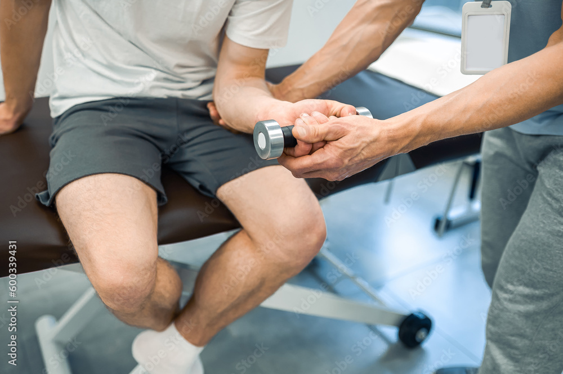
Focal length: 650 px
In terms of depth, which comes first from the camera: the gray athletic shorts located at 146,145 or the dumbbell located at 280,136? The dumbbell is the nearer one.
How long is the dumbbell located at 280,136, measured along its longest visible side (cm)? That's around 17.3 centimetres.
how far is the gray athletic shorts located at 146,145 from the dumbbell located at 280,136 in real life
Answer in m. Best guess: 0.371 metres.
